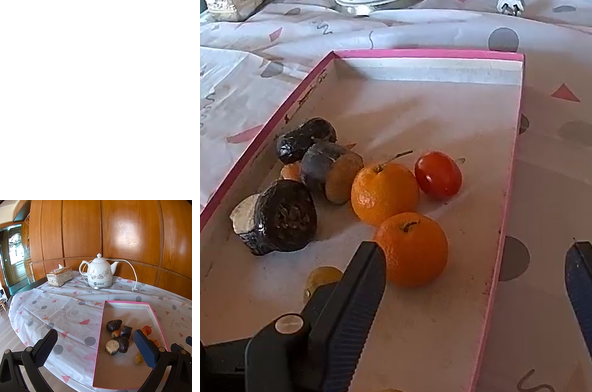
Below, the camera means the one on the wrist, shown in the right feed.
the point at (x=520, y=291) or the red tomato at (x=438, y=174) farther away ... the red tomato at (x=438, y=174)
the point at (x=349, y=153) camera distance ... 24.3cm
the point at (x=422, y=73) range from camera ... 33.5cm
distance between the red tomato at (x=438, y=174) and the point at (x=520, y=291) ... 8.4cm
the point at (x=219, y=177) or the point at (x=383, y=28) in front ... the point at (x=219, y=177)
the point at (x=475, y=301) z-depth ... 19.4cm
measured distance the point at (x=219, y=177) to the point at (x=383, y=28) ... 23.6cm
the point at (x=313, y=147) camera distance ... 24.9cm
